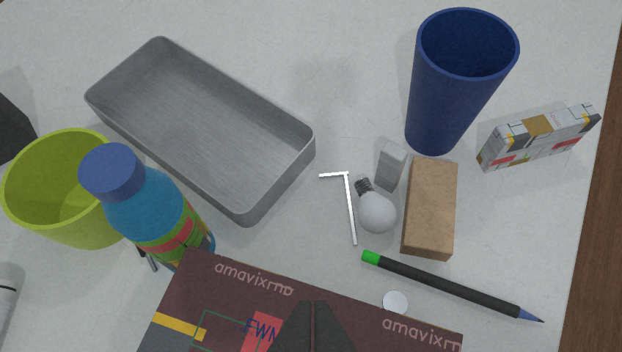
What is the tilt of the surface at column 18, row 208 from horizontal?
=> 89 degrees
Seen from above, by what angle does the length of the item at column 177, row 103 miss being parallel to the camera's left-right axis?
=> 37 degrees
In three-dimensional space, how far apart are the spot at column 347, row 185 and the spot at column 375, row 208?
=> 0.05 m
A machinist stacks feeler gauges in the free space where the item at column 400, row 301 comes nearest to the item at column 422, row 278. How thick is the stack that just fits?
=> 0.01 m
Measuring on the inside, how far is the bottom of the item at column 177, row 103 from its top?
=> 0.03 m
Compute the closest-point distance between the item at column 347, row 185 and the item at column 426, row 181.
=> 0.03 m
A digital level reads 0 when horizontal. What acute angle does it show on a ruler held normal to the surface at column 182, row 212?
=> 0 degrees
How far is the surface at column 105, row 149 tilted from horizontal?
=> 0 degrees
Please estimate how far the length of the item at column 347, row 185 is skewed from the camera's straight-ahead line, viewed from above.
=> 1 degree
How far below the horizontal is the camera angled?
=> 62 degrees
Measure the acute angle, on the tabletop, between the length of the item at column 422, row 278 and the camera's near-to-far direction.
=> 64 degrees
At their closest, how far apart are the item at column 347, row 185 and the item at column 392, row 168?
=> 0.02 m
